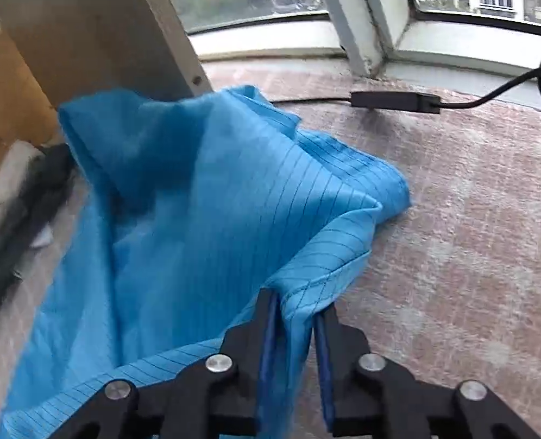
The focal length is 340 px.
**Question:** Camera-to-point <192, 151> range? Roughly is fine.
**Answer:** About 21 centimeters

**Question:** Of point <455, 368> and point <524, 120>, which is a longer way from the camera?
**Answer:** Point <524, 120>

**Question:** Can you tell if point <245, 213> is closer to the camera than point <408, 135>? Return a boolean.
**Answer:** True

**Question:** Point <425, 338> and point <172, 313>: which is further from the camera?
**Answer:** Point <172, 313>

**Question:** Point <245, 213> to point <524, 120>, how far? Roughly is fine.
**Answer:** About 19 centimeters

